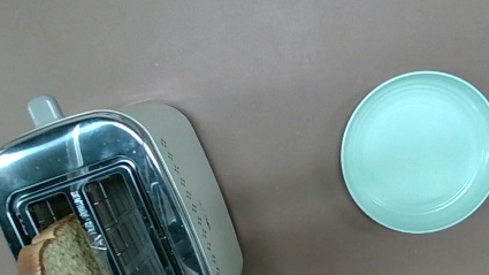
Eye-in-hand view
Compared with the spot now at the image centre, does the pale green plate seen at (421,151) slip out of the picture later or earlier when the camera turns right?
Later.

On a centred gripper, which side is a bumper pad against the pale green plate seen at (421,151) least needed, left or right?
Left.

